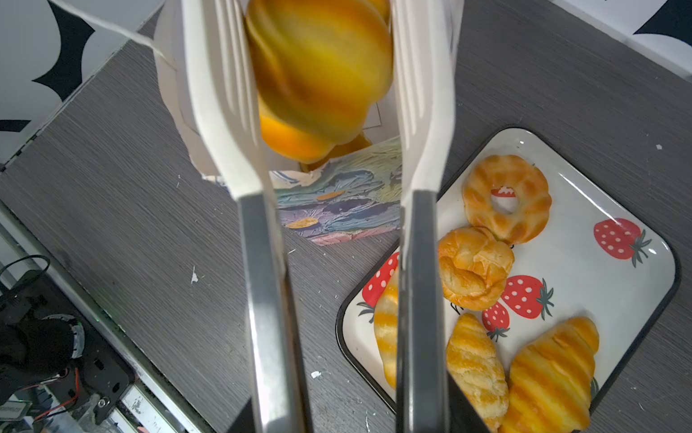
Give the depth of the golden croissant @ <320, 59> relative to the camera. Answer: 9.4cm.
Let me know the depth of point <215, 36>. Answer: 7.3cm.
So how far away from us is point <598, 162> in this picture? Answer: 37.2cm.
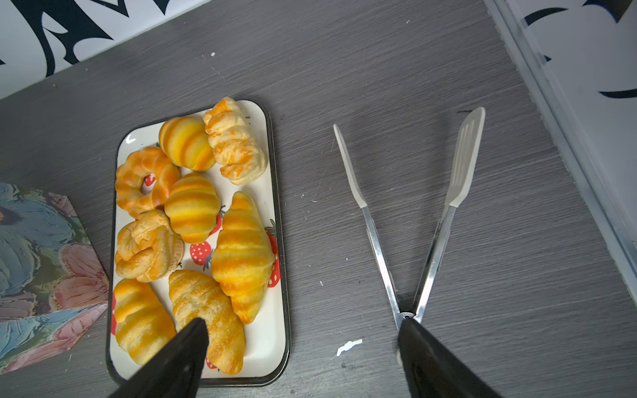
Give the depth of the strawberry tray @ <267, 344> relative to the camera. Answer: 27.6cm.
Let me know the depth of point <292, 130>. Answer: 32.5cm.
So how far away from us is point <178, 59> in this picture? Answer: 39.7cm.
